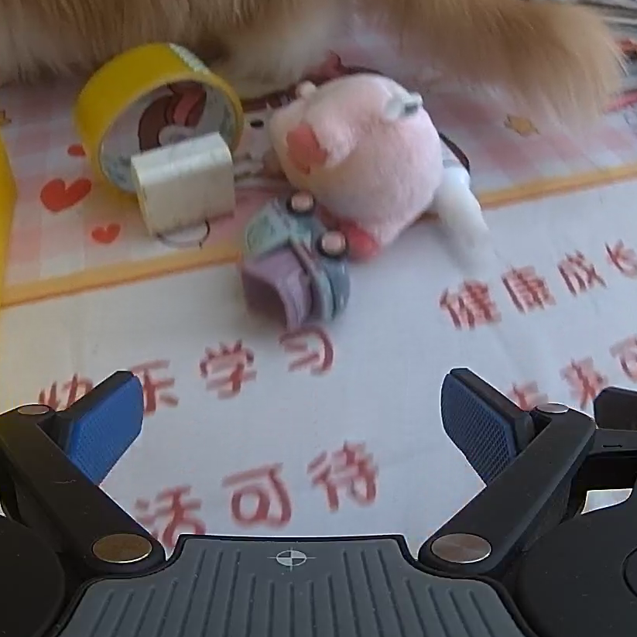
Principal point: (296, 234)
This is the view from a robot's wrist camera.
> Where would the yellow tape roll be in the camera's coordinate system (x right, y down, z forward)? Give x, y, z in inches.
-3.2, -2.9, 12.9
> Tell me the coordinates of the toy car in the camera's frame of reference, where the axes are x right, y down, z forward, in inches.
0.0, 0.7, 9.7
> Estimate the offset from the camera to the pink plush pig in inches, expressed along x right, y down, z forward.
1.2, -1.5, 10.1
